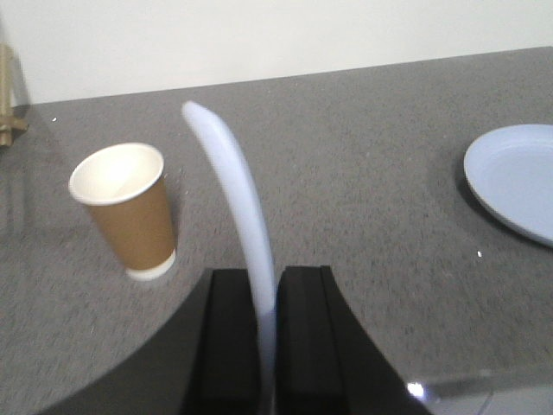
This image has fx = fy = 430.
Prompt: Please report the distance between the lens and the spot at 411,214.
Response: ~20.4 in

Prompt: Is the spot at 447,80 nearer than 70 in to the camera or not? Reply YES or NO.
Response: YES

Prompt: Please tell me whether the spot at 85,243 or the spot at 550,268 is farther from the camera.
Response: The spot at 85,243

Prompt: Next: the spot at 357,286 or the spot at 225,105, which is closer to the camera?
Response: The spot at 357,286

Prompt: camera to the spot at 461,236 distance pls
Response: ~19.2 in

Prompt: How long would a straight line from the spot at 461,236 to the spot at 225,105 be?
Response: ~17.9 in

